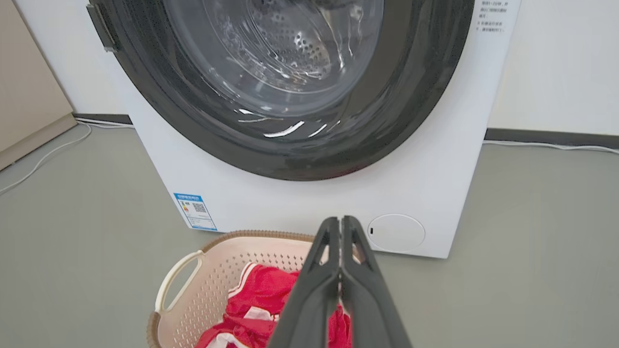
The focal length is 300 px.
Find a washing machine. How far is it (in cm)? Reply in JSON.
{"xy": [310, 64], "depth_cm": 47.2}
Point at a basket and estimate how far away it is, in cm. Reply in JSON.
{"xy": [278, 249], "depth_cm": 56.3}
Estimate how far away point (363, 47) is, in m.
0.42
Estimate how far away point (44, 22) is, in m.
1.15
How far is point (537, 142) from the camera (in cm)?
108.4
